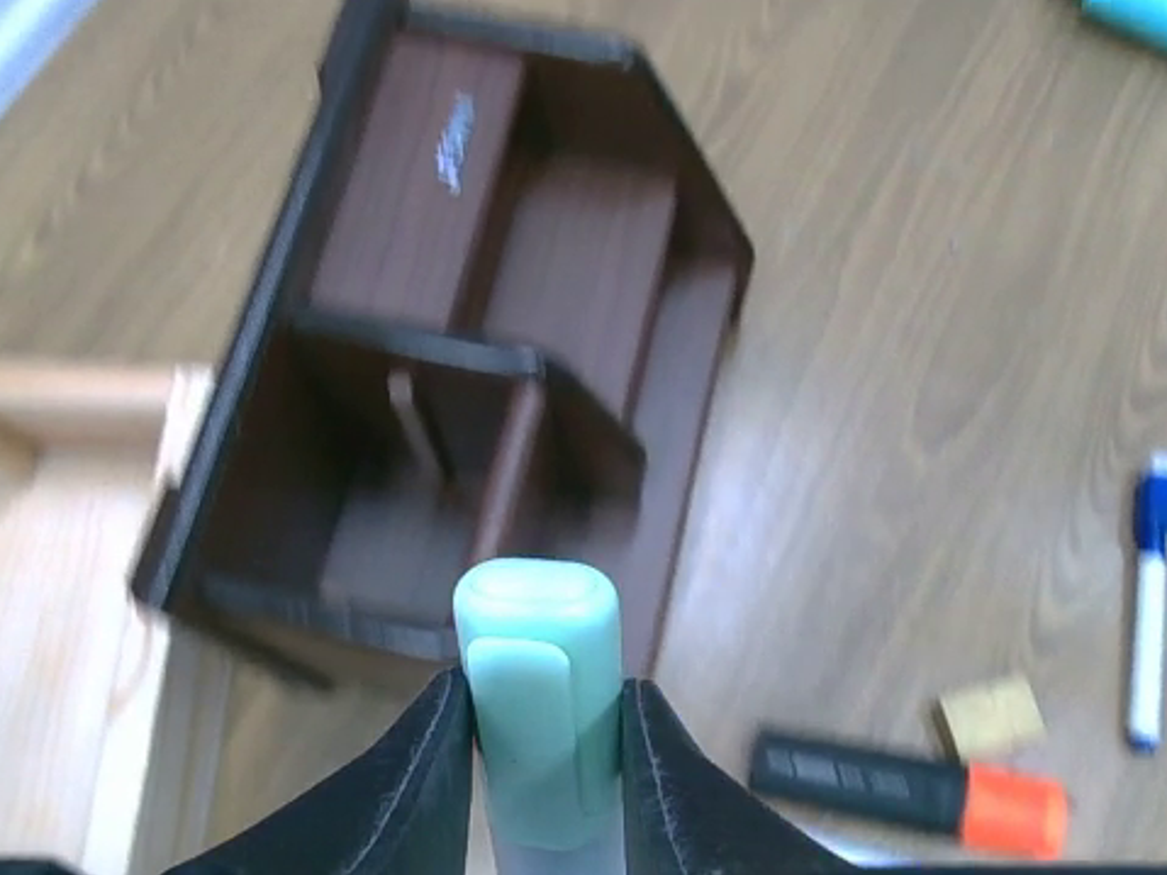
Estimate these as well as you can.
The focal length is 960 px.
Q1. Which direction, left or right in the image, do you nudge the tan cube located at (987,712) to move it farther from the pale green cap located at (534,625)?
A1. right

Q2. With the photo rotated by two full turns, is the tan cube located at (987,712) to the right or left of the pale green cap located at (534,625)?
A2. right

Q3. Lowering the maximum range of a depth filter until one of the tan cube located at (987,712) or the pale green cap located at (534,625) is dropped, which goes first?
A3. the tan cube

